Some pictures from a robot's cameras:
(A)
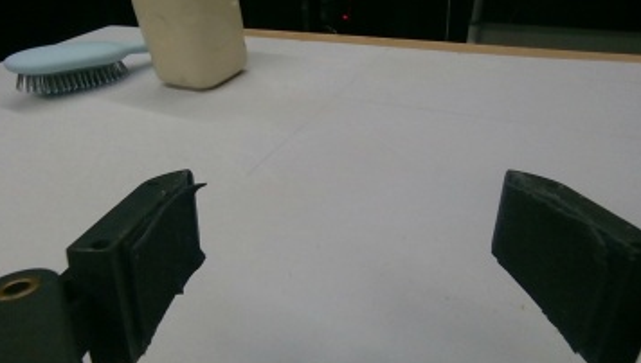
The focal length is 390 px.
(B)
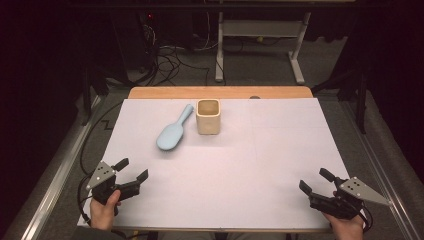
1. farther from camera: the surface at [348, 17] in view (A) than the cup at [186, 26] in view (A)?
yep
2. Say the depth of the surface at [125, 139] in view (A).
320 mm
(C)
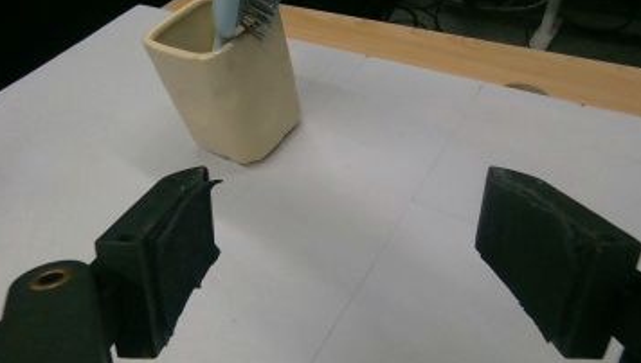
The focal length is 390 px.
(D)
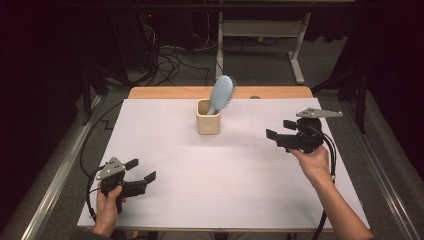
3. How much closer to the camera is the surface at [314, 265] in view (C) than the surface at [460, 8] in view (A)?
1245 mm
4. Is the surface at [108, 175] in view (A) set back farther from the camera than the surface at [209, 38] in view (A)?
nope
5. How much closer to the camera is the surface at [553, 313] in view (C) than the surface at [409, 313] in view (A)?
92 mm
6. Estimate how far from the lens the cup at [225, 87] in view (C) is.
264 mm
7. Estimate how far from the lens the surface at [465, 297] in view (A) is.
173 mm
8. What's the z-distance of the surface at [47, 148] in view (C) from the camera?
386 mm
